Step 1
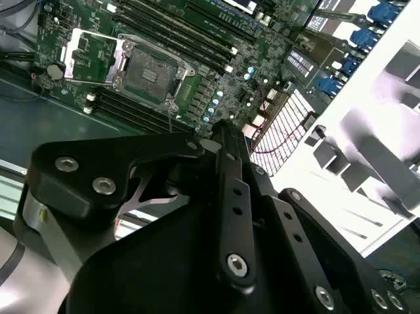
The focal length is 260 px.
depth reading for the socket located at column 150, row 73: 334 mm
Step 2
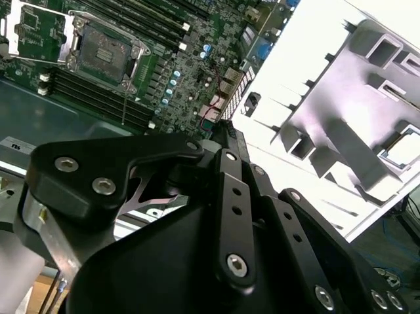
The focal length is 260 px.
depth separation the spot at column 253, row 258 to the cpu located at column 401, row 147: 308 mm
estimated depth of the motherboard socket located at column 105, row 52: 323 mm
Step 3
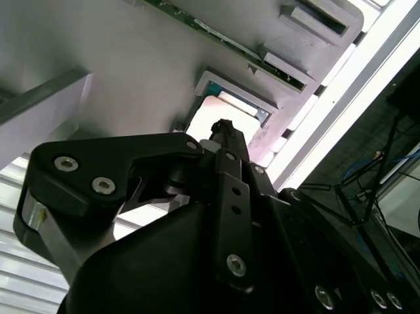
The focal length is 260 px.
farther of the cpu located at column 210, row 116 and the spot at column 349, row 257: the cpu located at column 210, row 116
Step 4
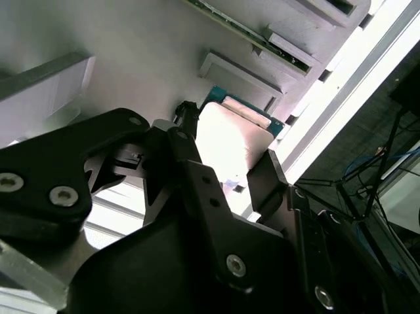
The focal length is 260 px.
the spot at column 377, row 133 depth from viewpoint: 1115 mm
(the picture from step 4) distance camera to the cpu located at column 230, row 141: 145 mm
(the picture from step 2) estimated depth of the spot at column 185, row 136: 122 mm
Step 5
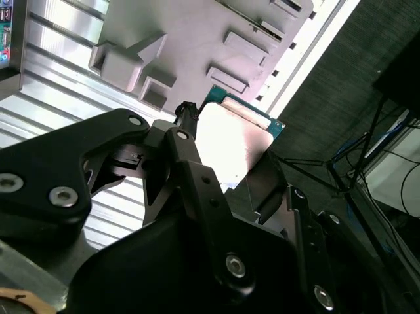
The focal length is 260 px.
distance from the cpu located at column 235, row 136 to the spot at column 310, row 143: 1312 mm
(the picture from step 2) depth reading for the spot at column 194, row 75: 336 mm
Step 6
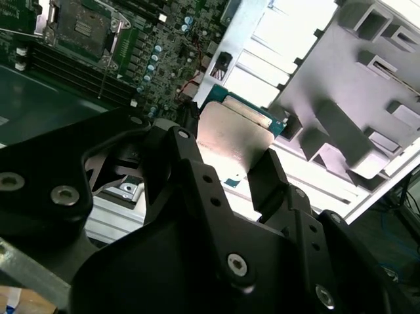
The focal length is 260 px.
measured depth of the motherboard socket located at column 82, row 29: 314 mm
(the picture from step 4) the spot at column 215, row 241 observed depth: 67 mm
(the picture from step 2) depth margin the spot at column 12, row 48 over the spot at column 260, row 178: 158 mm
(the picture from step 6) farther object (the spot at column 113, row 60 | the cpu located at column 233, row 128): the spot at column 113, row 60
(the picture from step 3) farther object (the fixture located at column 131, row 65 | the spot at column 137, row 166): the fixture located at column 131, row 65
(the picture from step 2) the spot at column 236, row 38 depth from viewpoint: 312 mm
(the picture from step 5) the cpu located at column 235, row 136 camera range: 143 mm
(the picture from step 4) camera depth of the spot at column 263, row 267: 73 mm
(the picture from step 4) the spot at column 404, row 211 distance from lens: 1177 mm
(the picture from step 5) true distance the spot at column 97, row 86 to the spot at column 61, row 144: 333 mm
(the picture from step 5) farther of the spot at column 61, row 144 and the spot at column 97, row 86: the spot at column 97, row 86
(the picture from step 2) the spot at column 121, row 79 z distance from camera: 338 mm
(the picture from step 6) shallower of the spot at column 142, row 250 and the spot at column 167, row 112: the spot at column 142, row 250
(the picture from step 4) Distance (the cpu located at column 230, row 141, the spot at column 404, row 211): 1385 mm
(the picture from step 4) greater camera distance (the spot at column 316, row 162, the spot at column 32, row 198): the spot at column 316, row 162
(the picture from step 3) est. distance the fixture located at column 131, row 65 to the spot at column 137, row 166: 108 mm
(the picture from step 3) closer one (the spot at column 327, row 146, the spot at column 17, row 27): the spot at column 17, row 27
